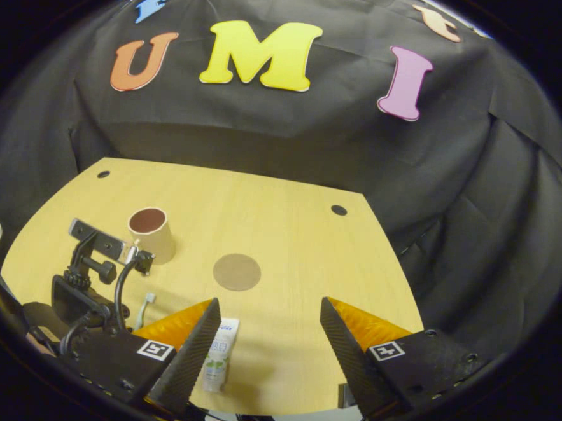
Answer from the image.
the coaster seen at (x=237, y=271) depth estimate (inches) = 14.9
the toothpaste tube seen at (x=219, y=356) depth from viewpoint (inches) = 8.8
the spot at (x=428, y=215) distance from viewpoint (inches) = 28.8
depth offset the spot at (x=421, y=226) relative to the spot at (x=155, y=126) (inches) = 6.8
the spot at (x=390, y=287) distance from viewpoint (inches) = 15.3
depth of the spot at (x=247, y=352) (inches) = 9.6
the spot at (x=397, y=119) depth (from camera) (inches) = 21.2
